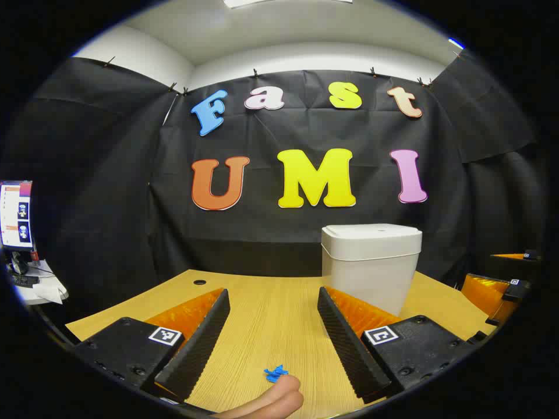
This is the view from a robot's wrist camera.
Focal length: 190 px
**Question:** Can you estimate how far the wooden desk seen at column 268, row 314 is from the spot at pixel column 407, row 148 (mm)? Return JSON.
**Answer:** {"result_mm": 972}

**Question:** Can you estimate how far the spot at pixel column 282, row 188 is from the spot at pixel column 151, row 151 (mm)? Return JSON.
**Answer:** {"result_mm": 755}

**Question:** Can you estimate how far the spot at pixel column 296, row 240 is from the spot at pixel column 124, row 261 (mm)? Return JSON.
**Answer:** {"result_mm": 814}

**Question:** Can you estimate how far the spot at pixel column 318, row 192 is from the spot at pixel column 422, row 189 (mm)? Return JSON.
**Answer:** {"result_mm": 513}

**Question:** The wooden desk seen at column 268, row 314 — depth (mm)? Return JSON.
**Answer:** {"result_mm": 431}

